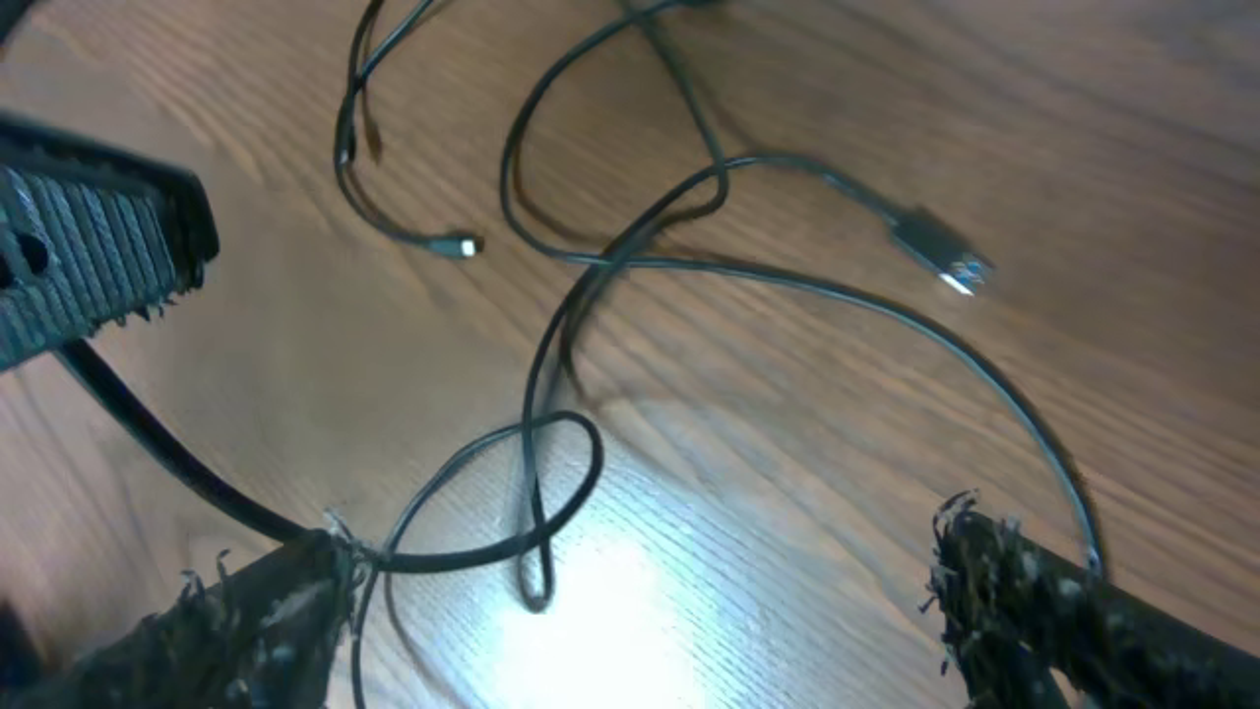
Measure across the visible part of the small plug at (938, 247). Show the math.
True span ≈ 4.1 cm
Edges: (899, 218), (982, 281)
Span in pixels = √((982 - 899)² + (281 - 218)²) = 104 px
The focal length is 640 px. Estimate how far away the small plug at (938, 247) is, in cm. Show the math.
Depth = focal length × true span / span in pixels = 640 × 4.1 / 104 = 25.2 cm
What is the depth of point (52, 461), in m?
0.469
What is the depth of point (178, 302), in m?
0.432
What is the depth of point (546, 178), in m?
0.330
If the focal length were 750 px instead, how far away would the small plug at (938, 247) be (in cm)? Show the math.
Depth = focal length × true span / span in pixels = 750 × 4.1 / 104 = 29.6 cm
